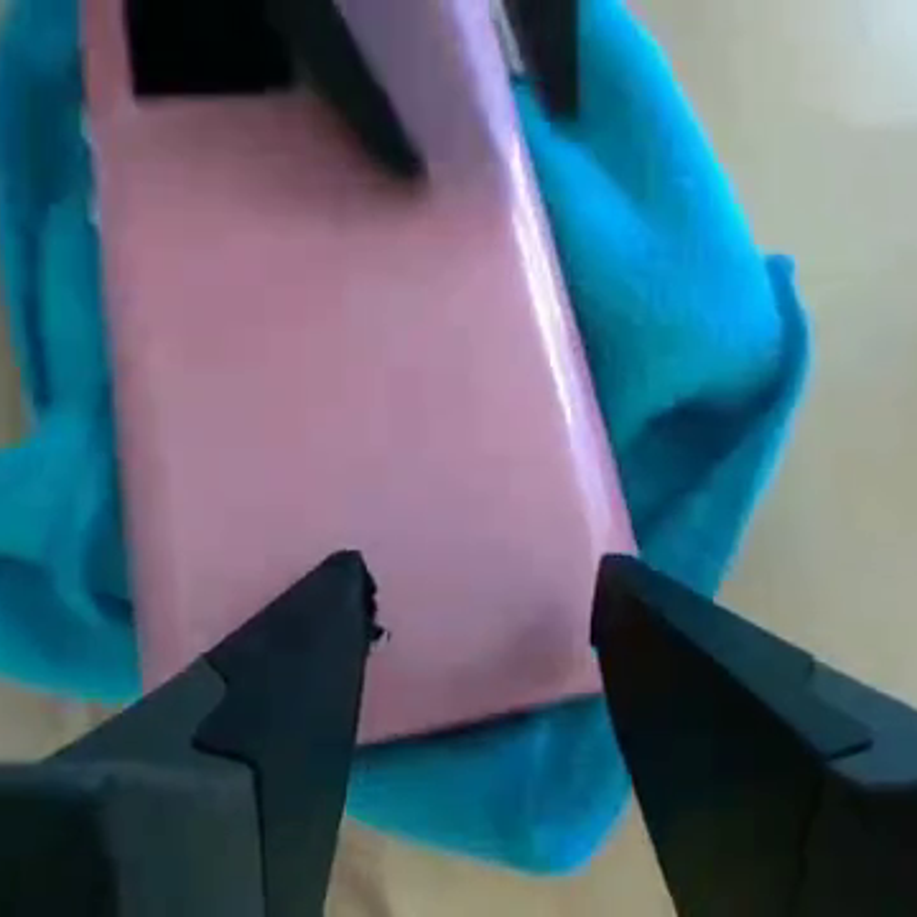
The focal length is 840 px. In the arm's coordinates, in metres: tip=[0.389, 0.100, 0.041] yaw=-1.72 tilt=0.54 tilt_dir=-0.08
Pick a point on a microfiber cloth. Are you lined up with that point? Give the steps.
Microfiber cloth: at (1, 564)
Going straight down, the gripper lands at: (500, 603)
Gap right in the image: about -0.081 m
Gap up in the image: about 0.006 m
Image right, in the arm's axes = (cos(yaw), sin(yaw)) = (cos(-1.72), sin(-1.72)) = (-0.149, -0.989)
Image up, in the arm's axes = (-sin(yaw), cos(yaw)) = (0.989, -0.149)
Move = gap right * image right + gap up * image up = -0.081 * (-0.149, -0.989) + 0.006 * (0.989, -0.149) = (0.018, 0.079) m
New position = tip + move = (0.389, 0.100) + (0.018, 0.079) = (0.407, 0.179) m
Length of the move = sqrt(0.018^2 + 0.079^2) = 0.081 m
Lined up (within 0.02 m)? 0.081 >= 0.02, so no
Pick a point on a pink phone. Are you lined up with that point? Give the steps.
Pink phone: at (357, 408)
Going straight down, the gripper lands at: (500, 603)
Gap right in the image: about -0.020 m
Gap up in the image: about 0.028 m
Image right, in the arm's axes = (cos(yaw), sin(yaw)) = (cos(-1.72), sin(-1.72)) = (-0.149, -0.989)
Image up, in the arm's axes = (-sin(yaw), cos(yaw)) = (0.989, -0.149)
Move = gap right * image right + gap up * image up = -0.020 * (-0.149, -0.989) + 0.028 * (0.989, -0.149) = (0.031, 0.016) m
New position = tip + move = (0.389, 0.100) + (0.031, 0.016) = (0.420, 0.116) m
Length of the move = sqrt(0.031^2 + 0.016^2) = 0.035 m
Lined up (within 0.02 m)? 0.035 >= 0.02, so no
